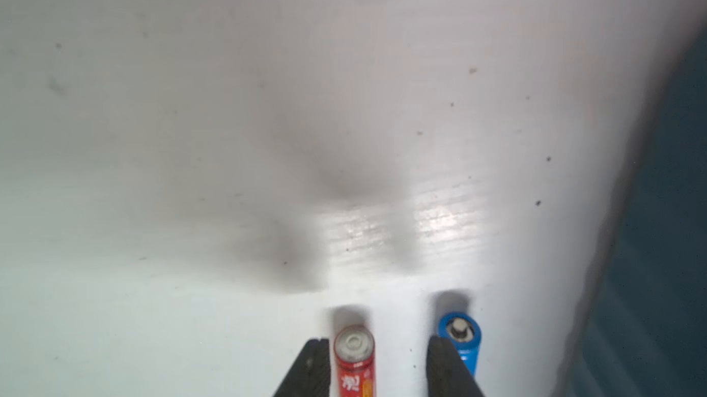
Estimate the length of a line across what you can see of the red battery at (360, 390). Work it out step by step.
Physical size ≈ 1.2 cm
Edges: (338, 391), (375, 390)
Apparent size = √((375 - 338)² + (391 - 390)²) = 37 px
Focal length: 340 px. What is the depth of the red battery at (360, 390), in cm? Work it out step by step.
Depth = focal length × physical size / apparent size = 340 × 1.2 / 37 = 11.0 cm
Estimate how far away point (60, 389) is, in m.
0.111
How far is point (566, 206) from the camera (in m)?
0.102
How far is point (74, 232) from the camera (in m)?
0.089
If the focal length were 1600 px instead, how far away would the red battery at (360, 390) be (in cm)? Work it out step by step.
Depth = focal length × physical size / apparent size = 1600 × 1.2 / 37 = 51.9 cm
